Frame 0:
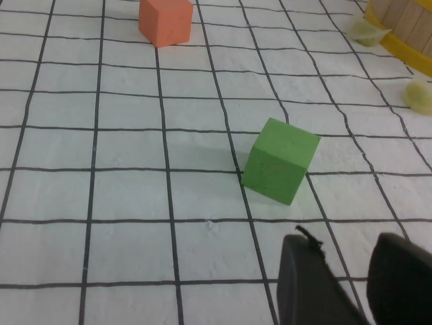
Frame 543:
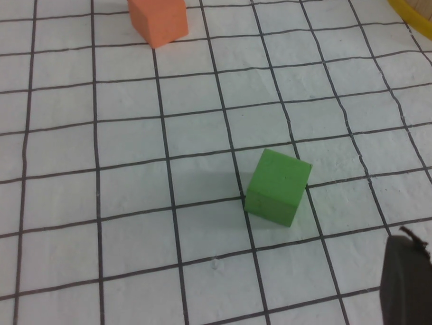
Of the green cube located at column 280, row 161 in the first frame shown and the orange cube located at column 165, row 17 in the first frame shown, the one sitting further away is the orange cube.
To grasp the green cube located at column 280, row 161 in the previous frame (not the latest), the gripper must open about 35 mm.
